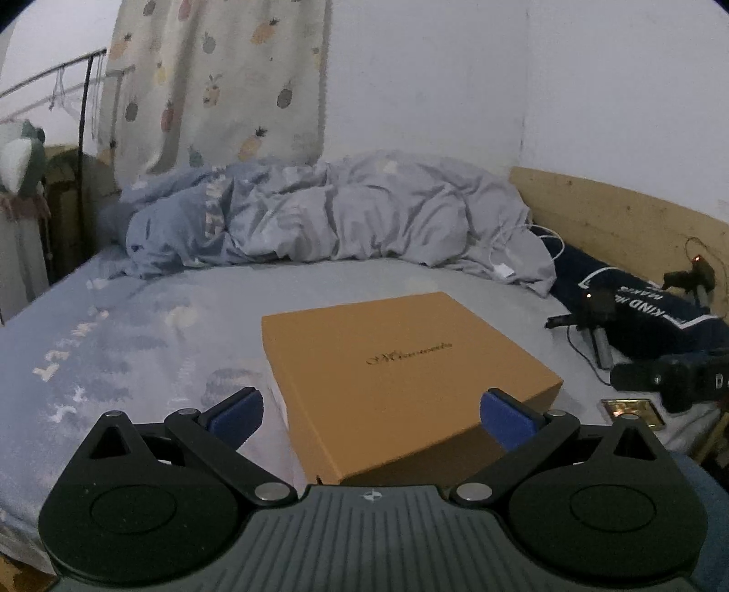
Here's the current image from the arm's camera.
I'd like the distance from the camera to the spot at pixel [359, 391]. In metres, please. Roughly 0.316m from the viewpoint.
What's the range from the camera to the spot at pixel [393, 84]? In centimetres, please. I'd estimate 129.3cm.
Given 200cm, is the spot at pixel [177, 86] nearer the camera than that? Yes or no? yes
